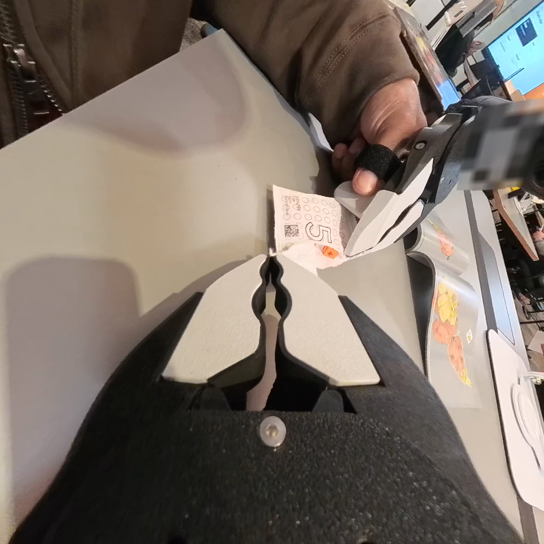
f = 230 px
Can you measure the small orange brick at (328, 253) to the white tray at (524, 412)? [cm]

43.8 centimetres.

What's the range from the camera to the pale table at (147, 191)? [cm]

14.2 centimetres.

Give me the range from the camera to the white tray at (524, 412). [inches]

13.7 inches.

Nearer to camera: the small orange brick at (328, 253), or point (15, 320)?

Point (15, 320).

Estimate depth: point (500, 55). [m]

3.973 metres.

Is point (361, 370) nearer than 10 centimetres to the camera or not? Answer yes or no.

Yes.

